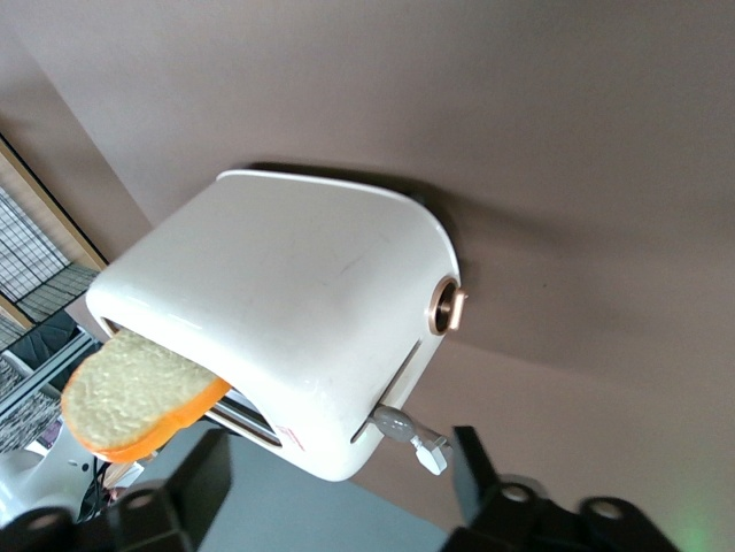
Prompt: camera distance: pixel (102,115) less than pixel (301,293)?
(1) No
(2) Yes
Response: 1

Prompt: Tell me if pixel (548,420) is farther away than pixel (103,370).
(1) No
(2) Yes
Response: 2

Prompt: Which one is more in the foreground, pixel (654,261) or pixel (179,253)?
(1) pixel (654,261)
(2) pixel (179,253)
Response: 1

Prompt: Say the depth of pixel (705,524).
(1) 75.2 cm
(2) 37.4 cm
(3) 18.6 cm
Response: 2

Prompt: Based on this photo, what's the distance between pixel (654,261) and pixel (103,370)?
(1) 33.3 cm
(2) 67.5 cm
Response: 1

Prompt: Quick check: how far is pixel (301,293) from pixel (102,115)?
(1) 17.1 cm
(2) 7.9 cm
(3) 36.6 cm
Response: 3

